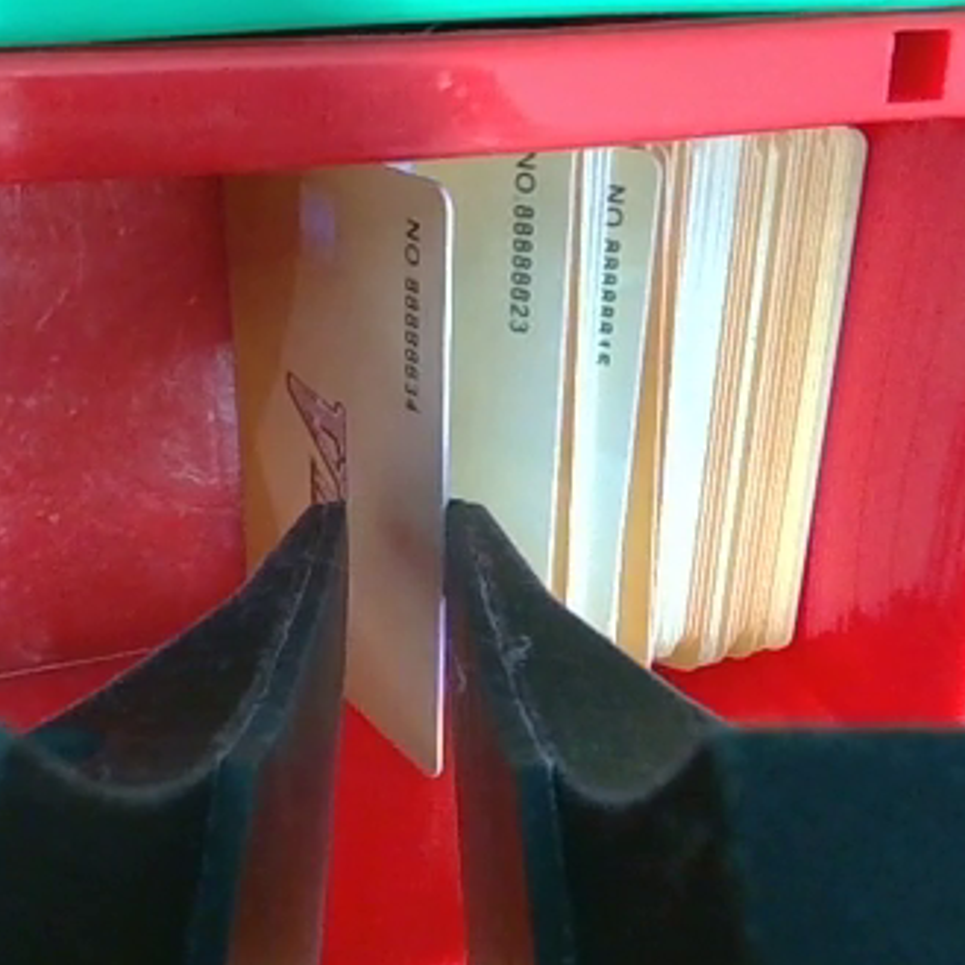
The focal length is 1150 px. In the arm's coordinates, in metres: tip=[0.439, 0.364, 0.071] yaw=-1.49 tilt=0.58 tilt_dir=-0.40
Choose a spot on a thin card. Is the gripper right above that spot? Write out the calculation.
Thin card: at (335, 247)
Going straight down, the gripper lands at: (394, 528)
Error right in the picture ≈ -0.006 m
Error up in the picture ≈ 0.037 m
Picture right, in the arm's axes = (cos(yaw), sin(yaw)) = (cos(-1.49), sin(-1.49)) = (0.081, -0.997)
Picture up, in the arm's axes = (-sin(yaw), cos(yaw)) = (0.997, 0.081)
Move = error right * picture right + error up * picture up = -0.006 * (0.081, -0.997) + 0.037 * (0.997, 0.081) = (0.036, 0.009) m
New position = tip + move = (0.439, 0.364) + (0.036, 0.009) = (0.475, 0.373) m
Distance to move = sqrt(0.036^2 + 0.009^2) = 0.037 m
Lined up (within 0.02 m)? 0.037 >= 0.02, so no
